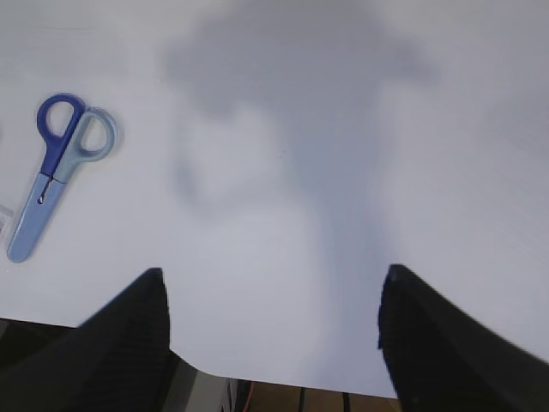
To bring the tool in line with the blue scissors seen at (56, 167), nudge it left.
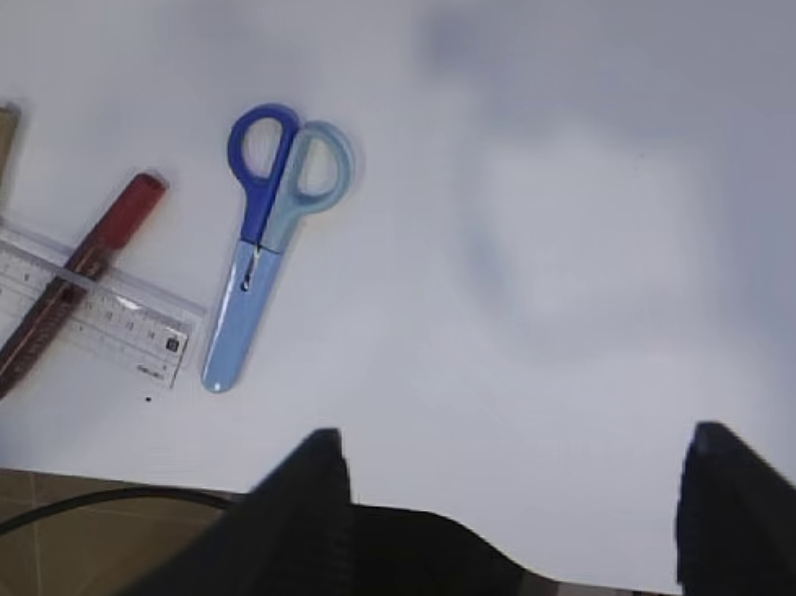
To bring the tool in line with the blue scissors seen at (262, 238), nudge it left.
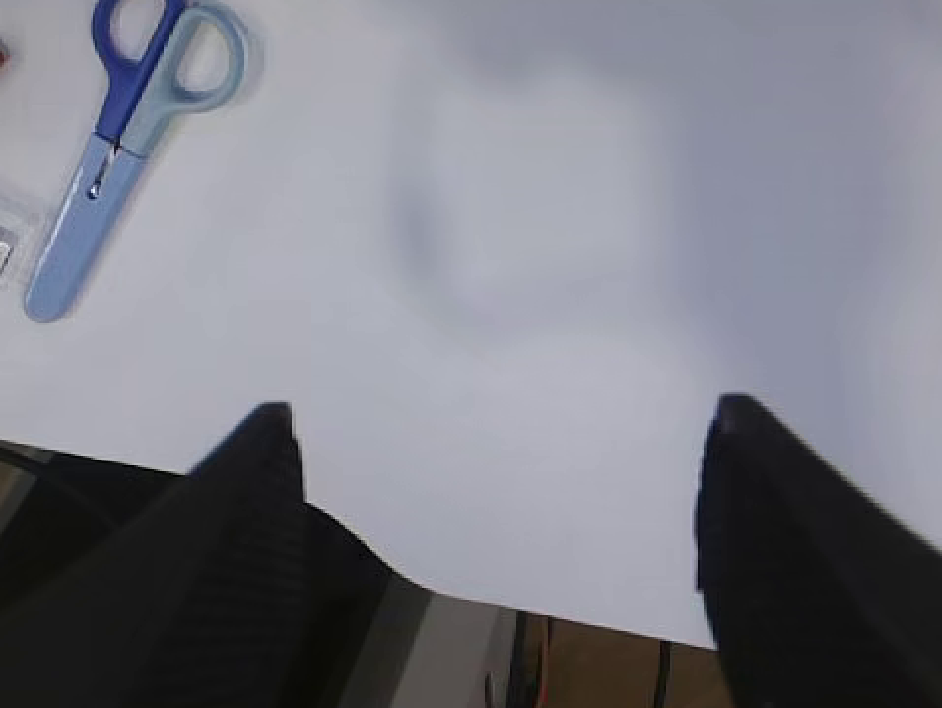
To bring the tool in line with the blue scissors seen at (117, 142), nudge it left.
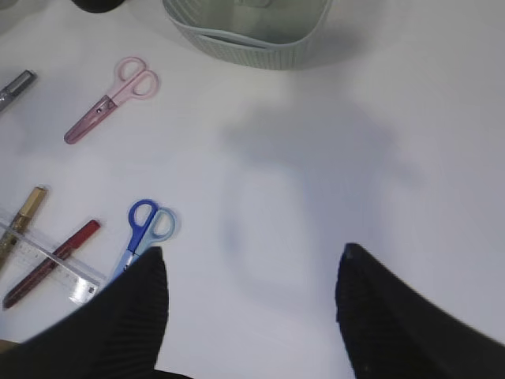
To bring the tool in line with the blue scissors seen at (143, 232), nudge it left.
